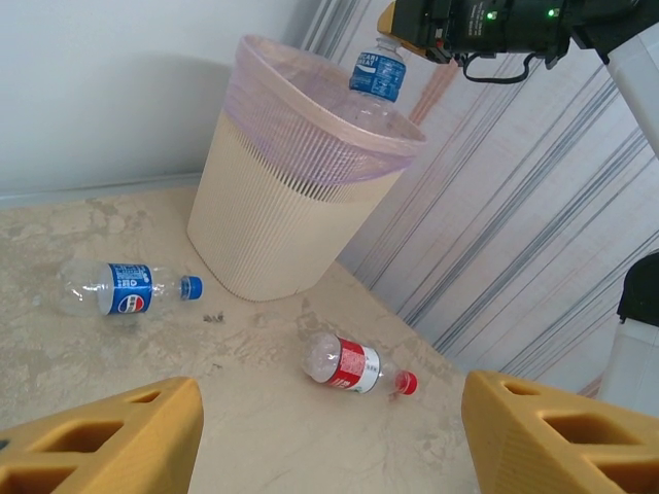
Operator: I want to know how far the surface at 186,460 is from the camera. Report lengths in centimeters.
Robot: Looks like 8.6 cm.
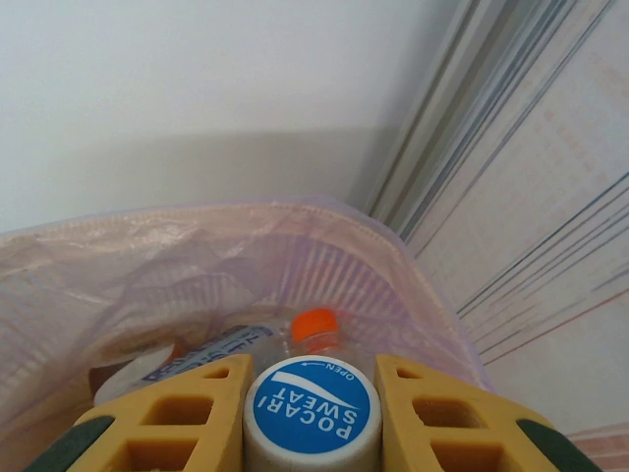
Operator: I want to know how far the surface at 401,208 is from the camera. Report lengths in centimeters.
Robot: Looks like 40.1 cm.
